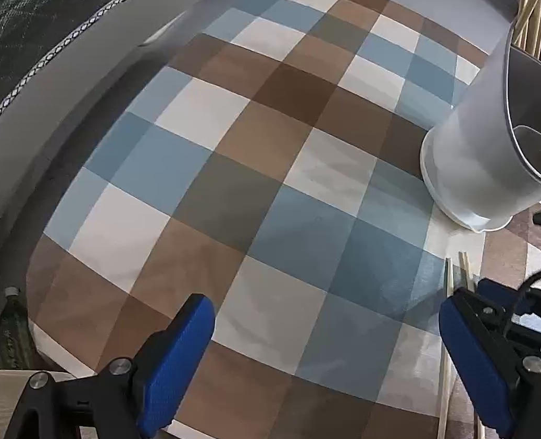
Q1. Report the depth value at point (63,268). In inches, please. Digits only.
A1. 8.1

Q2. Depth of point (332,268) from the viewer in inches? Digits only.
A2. 9.0

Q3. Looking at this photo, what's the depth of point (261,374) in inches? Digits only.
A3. 7.7

